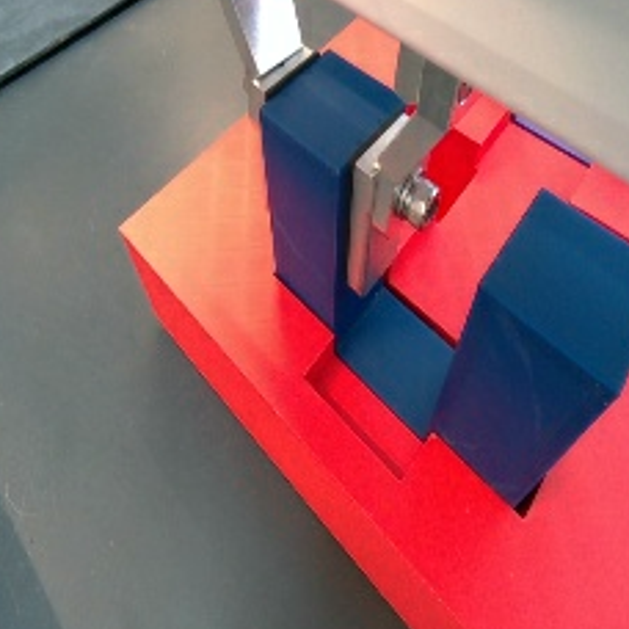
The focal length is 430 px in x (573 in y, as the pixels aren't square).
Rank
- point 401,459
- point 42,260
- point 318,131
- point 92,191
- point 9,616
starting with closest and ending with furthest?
point 318,131, point 401,459, point 9,616, point 42,260, point 92,191

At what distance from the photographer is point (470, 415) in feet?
0.41

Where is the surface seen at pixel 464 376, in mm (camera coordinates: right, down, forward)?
(41, 13, 117)

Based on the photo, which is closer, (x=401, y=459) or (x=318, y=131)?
(x=318, y=131)

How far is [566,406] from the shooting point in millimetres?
96

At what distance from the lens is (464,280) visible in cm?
17.5

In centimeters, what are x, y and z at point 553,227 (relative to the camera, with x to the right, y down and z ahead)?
(5.7, -1.6, 10.4)

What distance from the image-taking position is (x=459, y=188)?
0.22 m

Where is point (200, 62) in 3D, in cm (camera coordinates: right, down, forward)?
(-8.6, -14.3, 32.1)

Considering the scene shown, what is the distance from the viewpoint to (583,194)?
18.1cm

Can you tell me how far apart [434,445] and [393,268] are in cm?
6.2

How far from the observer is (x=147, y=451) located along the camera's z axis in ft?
0.63

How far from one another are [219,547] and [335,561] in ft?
0.16

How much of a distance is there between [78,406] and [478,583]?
0.18m

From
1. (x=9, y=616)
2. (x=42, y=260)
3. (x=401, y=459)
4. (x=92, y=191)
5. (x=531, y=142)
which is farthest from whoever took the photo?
(x=92, y=191)

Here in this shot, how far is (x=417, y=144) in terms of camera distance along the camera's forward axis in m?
0.11

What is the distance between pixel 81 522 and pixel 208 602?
0.06 m

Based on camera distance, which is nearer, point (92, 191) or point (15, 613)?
point (15, 613)

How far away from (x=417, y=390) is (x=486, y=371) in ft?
0.17

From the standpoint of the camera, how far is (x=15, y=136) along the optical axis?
28.9 centimetres

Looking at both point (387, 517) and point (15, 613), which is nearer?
point (387, 517)

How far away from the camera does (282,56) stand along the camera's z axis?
132 millimetres

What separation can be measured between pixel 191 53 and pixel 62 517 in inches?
10.24
